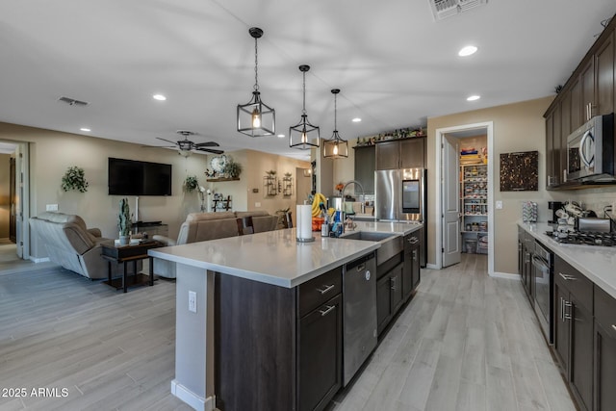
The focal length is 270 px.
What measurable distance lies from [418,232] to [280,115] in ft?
9.68

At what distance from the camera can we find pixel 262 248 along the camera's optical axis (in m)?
1.92

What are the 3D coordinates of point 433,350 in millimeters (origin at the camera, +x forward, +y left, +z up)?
(2209, -1016, -1176)

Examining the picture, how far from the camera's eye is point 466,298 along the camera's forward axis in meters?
3.31

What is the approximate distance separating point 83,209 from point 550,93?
8632 millimetres

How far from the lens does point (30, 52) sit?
259 cm

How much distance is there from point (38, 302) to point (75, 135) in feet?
13.4

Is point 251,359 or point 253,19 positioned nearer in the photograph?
point 251,359

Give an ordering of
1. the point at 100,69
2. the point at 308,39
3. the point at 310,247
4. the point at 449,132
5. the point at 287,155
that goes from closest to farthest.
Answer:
the point at 310,247 < the point at 308,39 < the point at 100,69 < the point at 449,132 < the point at 287,155

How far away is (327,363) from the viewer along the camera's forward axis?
1.52 metres

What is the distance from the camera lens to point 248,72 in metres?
3.06

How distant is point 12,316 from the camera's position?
285 centimetres

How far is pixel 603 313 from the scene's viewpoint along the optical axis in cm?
118

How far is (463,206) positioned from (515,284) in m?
2.58

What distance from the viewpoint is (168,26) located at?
7.36 feet

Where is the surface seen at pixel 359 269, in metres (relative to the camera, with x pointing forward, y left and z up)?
(1.84, -0.35, -0.43)

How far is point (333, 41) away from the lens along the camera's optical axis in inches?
97.0

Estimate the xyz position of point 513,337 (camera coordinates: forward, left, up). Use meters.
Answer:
(2.41, -1.82, -1.17)

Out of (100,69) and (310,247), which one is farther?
(100,69)

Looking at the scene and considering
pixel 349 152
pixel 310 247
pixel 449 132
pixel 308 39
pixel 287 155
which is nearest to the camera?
pixel 310 247

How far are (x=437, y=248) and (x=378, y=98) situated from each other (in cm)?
269

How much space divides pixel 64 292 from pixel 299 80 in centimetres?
409
